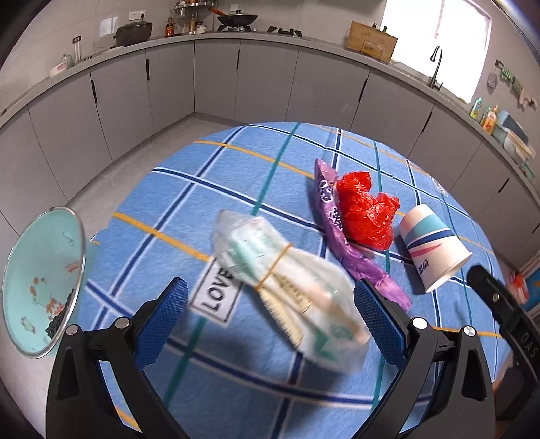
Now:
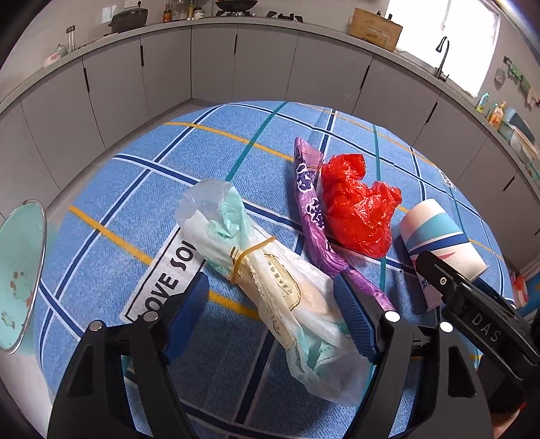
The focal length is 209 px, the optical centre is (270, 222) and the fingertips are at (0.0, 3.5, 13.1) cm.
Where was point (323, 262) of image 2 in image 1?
[344, 254]
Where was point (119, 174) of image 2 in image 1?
[163, 185]
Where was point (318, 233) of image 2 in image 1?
[339, 233]
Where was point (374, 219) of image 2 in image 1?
[380, 220]
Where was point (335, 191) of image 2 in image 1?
[350, 201]
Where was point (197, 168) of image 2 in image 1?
[236, 182]
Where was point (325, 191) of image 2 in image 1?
[341, 201]
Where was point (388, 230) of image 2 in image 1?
[391, 229]
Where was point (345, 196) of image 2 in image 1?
[357, 205]
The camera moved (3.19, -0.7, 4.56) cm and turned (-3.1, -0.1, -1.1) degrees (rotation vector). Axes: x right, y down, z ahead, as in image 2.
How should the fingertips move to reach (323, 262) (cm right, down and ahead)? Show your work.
In image 1: (344, 254)
Lens distortion: too large to triangulate
Estimated depth ≈ 14.0 cm
Right of the camera ≈ 3.7 cm
Down from the camera ≈ 2.8 cm
Offset = (right, down, depth) − fingertips = (3.7, 2.8, 14.0) − (0.0, 3.5, 13.1) = (3.7, -0.7, 0.9) cm
Between the fingers? maybe
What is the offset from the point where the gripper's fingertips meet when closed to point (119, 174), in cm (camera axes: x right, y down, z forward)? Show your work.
In image 1: (163, 185)
Lens distortion: too large to triangulate
Estimated depth ≈ 16.4 cm
Right of the camera ≈ -15.1 cm
Down from the camera ≈ -4.8 cm
Offset = (right, down, depth) − fingertips = (-15.1, -4.8, 16.4) − (0.0, 3.5, 13.1) = (-15.1, -8.3, 3.3) cm
Between the fingers? no
